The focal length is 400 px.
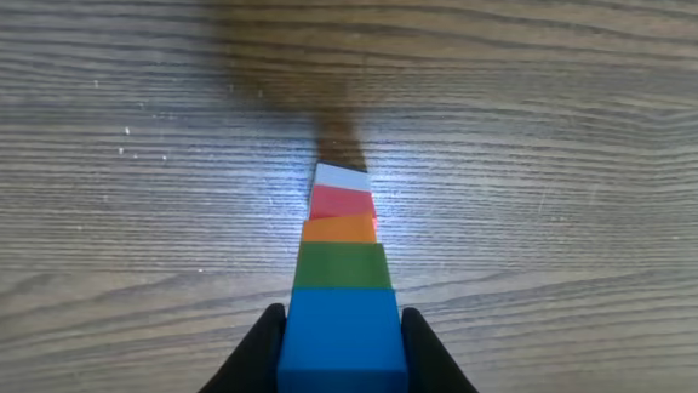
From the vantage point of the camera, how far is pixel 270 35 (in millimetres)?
171

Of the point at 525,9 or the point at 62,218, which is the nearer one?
the point at 525,9

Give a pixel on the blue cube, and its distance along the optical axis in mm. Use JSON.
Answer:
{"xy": [342, 330], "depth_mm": 84}

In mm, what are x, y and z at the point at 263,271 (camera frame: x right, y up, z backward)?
(-47, -41, -217)

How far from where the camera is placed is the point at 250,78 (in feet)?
0.58

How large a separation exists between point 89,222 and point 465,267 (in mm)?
202

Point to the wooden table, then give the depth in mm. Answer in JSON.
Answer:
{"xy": [99, 166], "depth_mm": 190}

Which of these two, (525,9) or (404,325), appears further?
(525,9)

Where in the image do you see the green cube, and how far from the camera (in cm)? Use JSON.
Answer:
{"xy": [342, 266], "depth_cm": 10.8}

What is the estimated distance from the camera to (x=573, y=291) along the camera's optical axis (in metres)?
0.23

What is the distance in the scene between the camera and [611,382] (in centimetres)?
26.3

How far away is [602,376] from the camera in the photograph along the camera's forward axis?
260 millimetres

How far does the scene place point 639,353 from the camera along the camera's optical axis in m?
0.25

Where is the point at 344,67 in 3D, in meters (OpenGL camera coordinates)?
(-0.002, 0.057, -0.178)

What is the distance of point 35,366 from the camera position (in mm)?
236

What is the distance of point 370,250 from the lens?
0.12 metres

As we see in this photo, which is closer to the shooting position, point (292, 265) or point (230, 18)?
point (230, 18)

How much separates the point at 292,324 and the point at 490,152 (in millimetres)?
146

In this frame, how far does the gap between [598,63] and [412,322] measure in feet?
0.54

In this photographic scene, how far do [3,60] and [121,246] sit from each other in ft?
0.32
